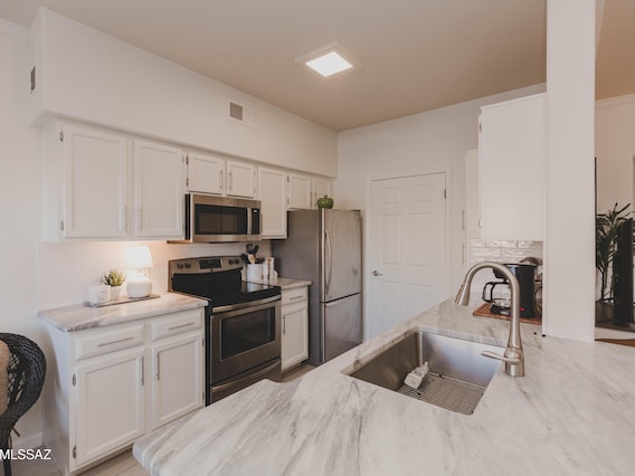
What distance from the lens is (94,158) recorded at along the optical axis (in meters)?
2.17

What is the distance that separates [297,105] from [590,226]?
9.06 feet

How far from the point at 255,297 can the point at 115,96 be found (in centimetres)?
178

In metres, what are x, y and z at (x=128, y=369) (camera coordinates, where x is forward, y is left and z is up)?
(2.06, 1.20, -0.83)

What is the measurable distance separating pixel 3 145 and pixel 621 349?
11.8 ft

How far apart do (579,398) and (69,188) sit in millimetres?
2719

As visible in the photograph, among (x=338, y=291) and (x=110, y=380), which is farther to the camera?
(x=338, y=291)

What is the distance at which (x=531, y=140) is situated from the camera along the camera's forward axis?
1.69 m

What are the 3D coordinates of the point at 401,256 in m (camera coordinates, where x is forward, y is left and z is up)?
(3.80, -0.97, -0.21)

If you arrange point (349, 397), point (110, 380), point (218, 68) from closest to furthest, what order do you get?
point (349, 397) < point (110, 380) < point (218, 68)

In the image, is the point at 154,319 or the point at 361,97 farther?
the point at 361,97

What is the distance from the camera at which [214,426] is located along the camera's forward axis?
87 cm

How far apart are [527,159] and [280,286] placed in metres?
2.21

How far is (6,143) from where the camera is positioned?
2123mm

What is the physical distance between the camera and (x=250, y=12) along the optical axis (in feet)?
6.58

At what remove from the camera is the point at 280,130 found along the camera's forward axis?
3.48m

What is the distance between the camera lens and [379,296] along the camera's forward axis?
13.0 ft

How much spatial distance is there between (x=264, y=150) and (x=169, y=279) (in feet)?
5.02

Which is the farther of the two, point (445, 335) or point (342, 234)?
point (342, 234)

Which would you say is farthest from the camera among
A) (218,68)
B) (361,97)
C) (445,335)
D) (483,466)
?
(361,97)

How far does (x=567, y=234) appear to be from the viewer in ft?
5.00

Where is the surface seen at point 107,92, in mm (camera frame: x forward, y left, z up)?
(2191, 1418, 986)

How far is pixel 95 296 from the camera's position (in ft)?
7.43
